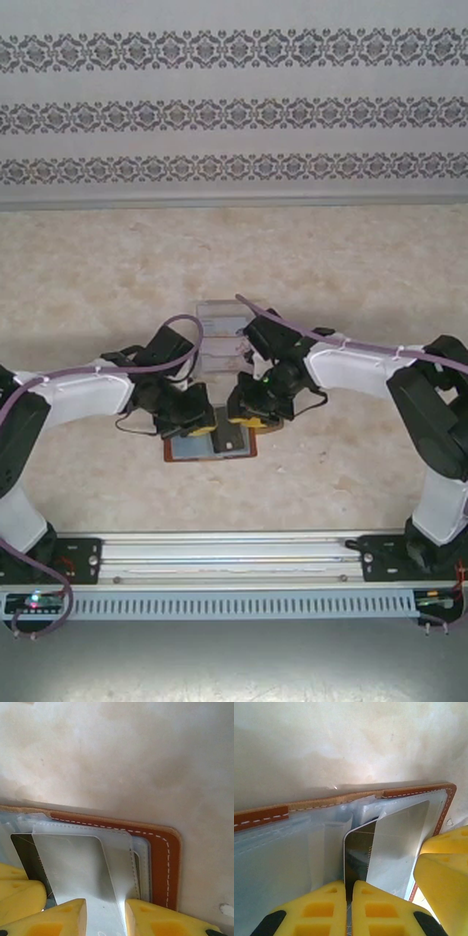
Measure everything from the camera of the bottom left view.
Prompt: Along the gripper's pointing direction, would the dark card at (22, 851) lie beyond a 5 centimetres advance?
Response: No

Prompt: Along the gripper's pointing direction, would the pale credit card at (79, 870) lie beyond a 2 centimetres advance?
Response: No

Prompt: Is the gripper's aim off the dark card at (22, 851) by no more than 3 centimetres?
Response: No

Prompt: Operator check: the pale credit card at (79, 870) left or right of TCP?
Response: Left, as far as I can tell.

